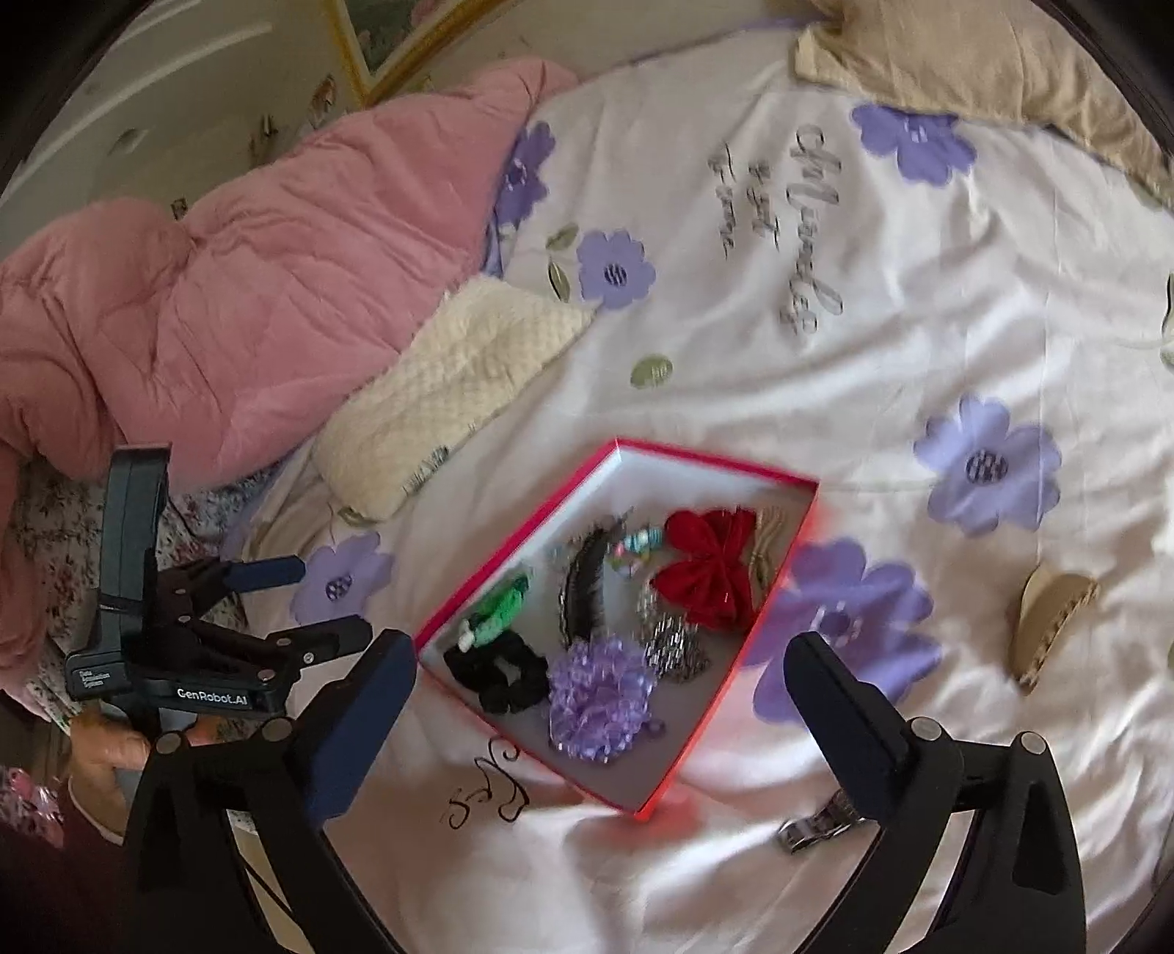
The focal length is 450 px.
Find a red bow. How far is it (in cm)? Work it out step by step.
Position in the image: (711, 584)
Edges: (664, 568), (747, 569)
Size in the image = √((747 − 664)² + (569 − 568)²) = 83 px
True size ≈ 5.8 cm
Distance = focal length × true size ÷ size in the image = 450 × 5.8 ÷ 83 = 31.4 cm
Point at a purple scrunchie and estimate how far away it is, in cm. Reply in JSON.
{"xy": [601, 687], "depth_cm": 25.8}
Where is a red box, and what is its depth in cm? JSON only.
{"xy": [642, 478], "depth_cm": 43.6}
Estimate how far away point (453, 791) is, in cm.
25.5
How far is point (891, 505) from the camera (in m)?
0.332
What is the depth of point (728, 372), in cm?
48.2
